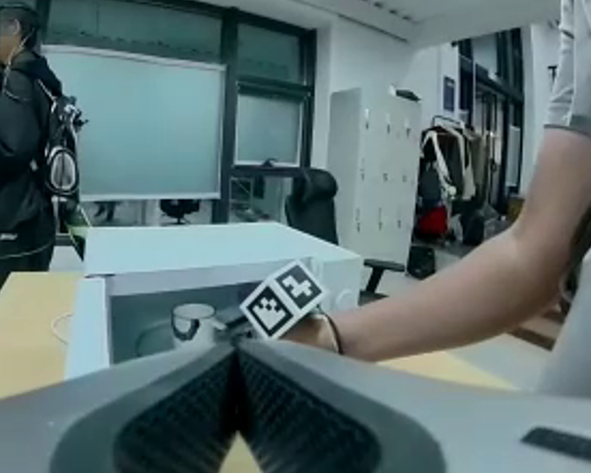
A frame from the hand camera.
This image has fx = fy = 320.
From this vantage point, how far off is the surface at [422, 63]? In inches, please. 150.1 inches
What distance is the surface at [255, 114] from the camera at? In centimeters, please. 308.0 centimeters
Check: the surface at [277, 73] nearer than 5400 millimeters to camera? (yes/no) yes
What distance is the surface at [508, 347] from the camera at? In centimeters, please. 232.8 centimeters
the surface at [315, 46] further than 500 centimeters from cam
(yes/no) no
